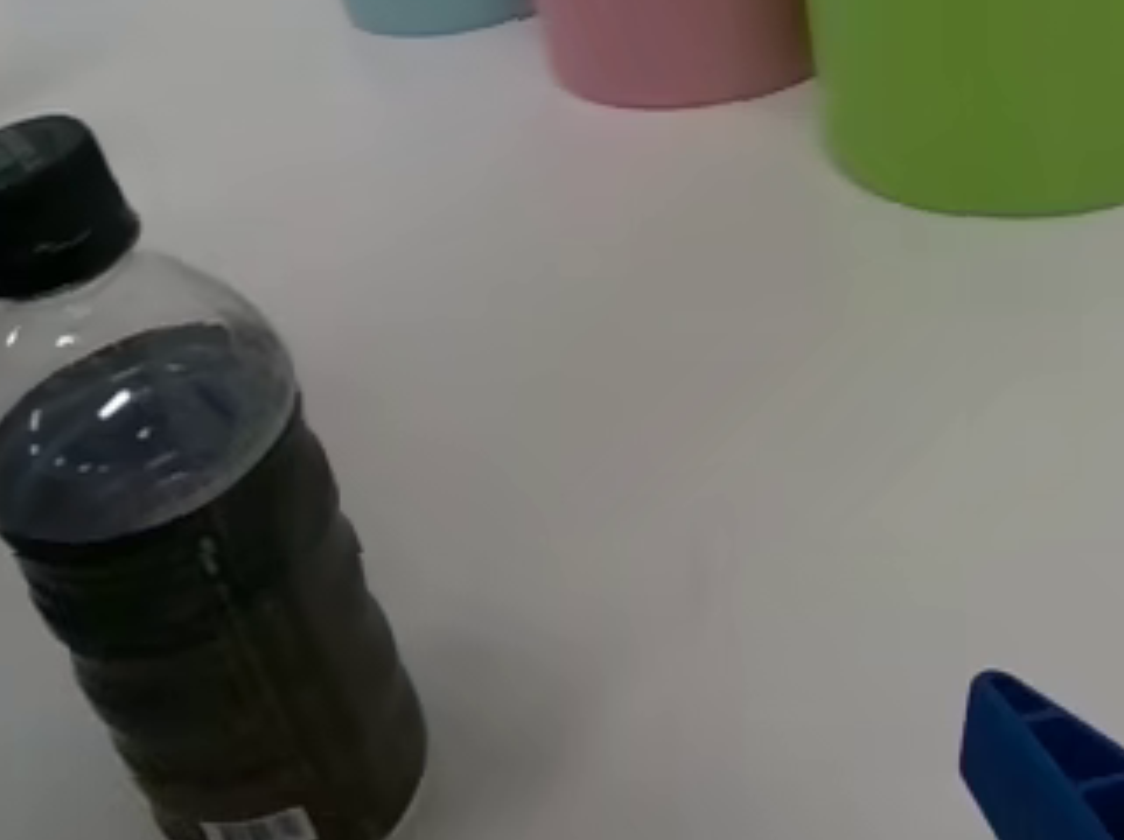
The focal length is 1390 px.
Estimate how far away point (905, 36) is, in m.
0.463
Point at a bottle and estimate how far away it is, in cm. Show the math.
Pixel: (183, 523)
Edge pixels: (26, 573), (311, 430)
Size in the image = √((311 - 26)² + (573 - 430)²) = 319 px
Actual size ≈ 6.2 cm
Distance = focal length × actual size / size in the image = 1390 × 6.2 / 319 = 27.0 cm
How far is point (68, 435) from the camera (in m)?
0.252
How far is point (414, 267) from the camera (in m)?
0.540
